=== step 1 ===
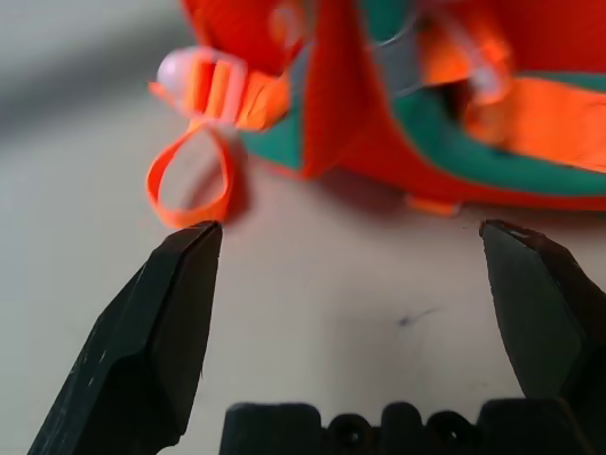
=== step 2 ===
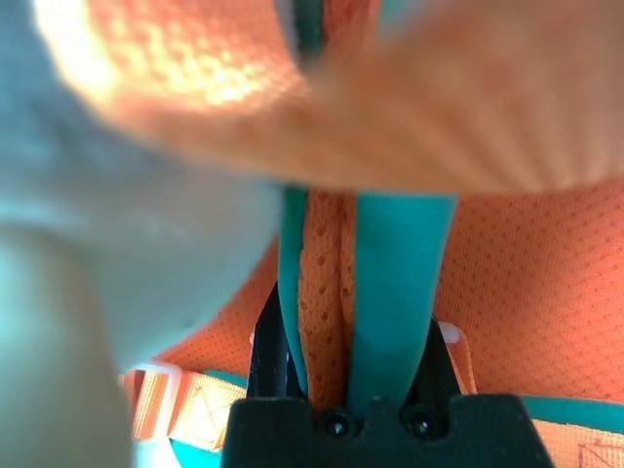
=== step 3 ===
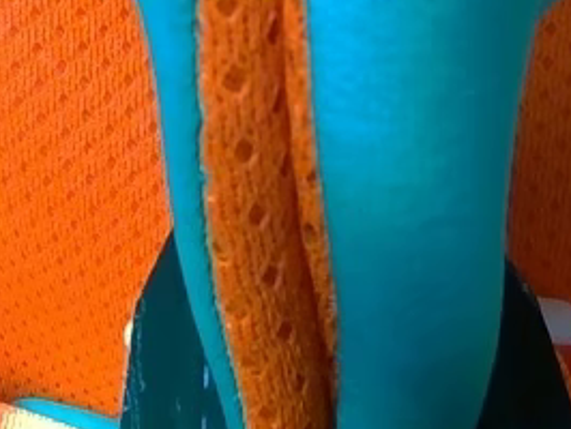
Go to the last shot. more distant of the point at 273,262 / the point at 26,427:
the point at 26,427
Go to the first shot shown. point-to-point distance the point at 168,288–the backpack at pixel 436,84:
9 centimeters
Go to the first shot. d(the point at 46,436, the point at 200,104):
17 centimeters
